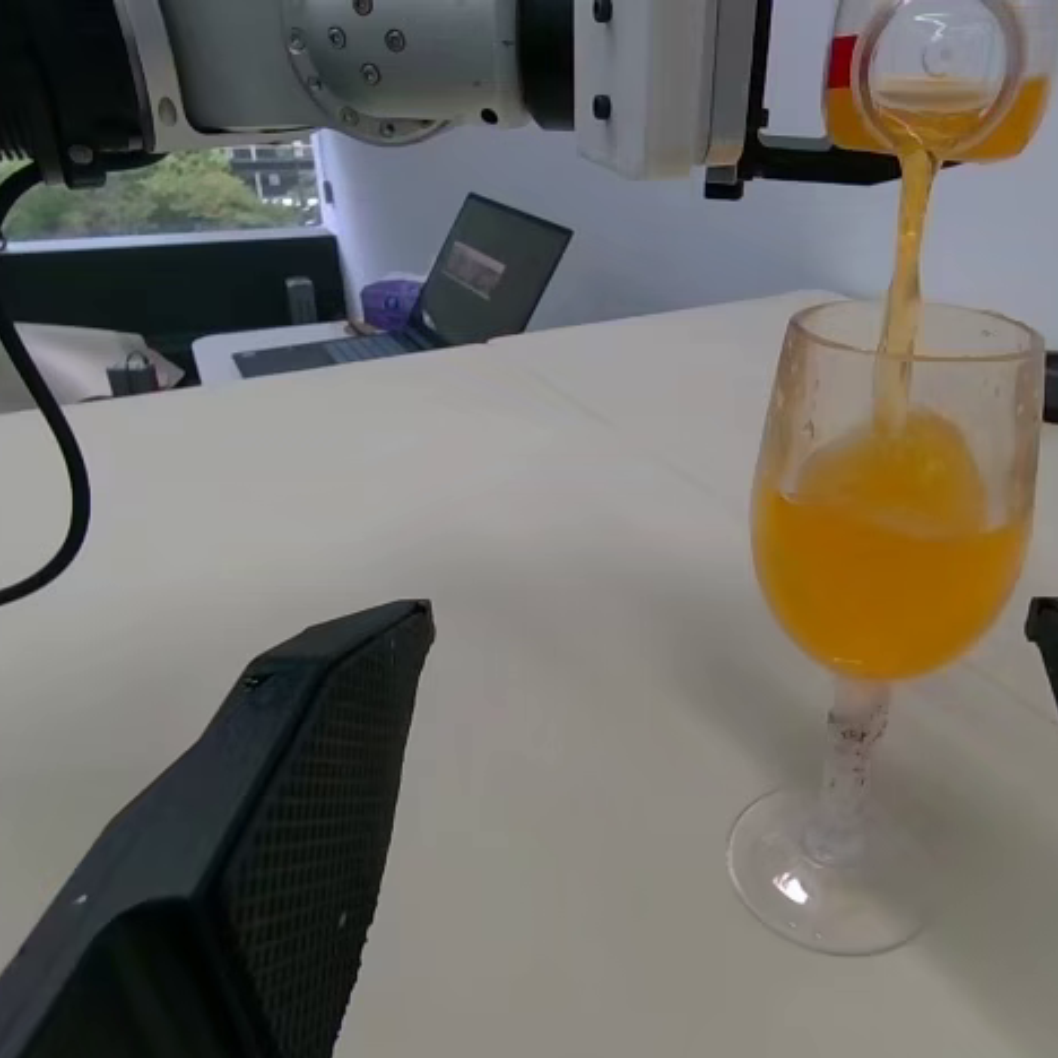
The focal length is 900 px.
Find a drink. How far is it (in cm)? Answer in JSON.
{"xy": [882, 564], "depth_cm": 21.3}
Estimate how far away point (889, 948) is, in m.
0.255
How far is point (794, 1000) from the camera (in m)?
0.240
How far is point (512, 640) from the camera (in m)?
0.386
